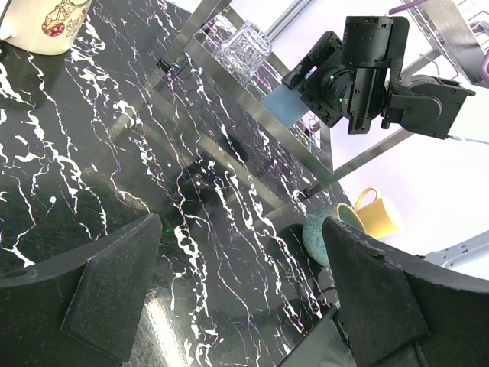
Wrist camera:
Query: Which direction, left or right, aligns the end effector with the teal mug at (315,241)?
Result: right
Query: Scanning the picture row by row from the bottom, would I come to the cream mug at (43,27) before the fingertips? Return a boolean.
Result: False
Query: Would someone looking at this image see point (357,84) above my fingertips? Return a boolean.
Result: True
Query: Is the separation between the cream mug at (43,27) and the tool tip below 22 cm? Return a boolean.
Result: False
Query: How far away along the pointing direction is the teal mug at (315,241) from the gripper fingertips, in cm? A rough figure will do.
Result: 18
